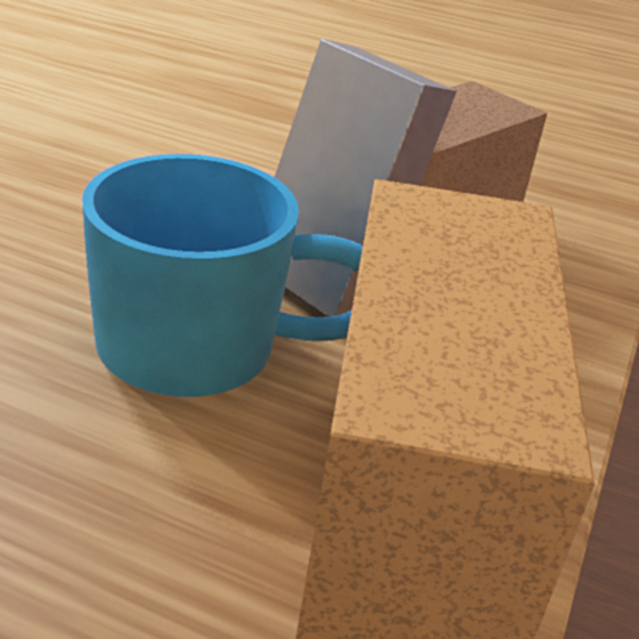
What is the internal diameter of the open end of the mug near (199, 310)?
0.08 meters
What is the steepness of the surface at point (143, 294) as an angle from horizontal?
87 deg
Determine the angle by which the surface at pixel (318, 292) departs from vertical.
18 deg
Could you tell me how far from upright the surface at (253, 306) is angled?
4 deg
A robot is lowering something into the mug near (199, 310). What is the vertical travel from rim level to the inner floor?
0.06 meters
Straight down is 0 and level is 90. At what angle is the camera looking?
56 deg
